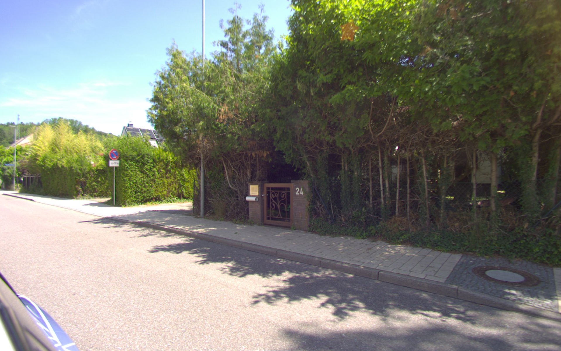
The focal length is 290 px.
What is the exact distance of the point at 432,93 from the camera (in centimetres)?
474

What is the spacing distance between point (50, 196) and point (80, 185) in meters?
5.92

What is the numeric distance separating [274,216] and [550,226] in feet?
23.1

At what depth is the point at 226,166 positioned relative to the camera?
11.1 meters

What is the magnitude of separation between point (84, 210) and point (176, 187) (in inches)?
183

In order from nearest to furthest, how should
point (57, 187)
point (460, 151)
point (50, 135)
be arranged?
1. point (460, 151)
2. point (57, 187)
3. point (50, 135)

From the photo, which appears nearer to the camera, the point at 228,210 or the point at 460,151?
the point at 460,151

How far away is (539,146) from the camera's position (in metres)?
4.61

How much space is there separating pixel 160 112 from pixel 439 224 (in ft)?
29.3

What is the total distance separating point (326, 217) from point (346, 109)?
102 inches

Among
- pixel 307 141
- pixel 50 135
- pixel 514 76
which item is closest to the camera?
pixel 514 76

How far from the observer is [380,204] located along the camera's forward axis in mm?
7049

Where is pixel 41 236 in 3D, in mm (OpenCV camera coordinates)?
(-6242, 1606, 7762)

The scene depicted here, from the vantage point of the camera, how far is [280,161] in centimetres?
1021

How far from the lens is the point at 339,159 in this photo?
840 cm

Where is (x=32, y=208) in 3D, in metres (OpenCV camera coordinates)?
(-13.03, 1.77, 15.59)

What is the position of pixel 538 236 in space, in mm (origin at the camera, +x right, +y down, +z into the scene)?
(4126, 951, 4585)

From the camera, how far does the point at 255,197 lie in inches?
341

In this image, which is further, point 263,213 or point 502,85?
point 263,213

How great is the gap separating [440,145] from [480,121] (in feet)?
2.32

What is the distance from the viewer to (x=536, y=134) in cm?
453

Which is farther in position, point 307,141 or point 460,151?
point 307,141

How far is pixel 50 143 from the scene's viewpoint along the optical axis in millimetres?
26904
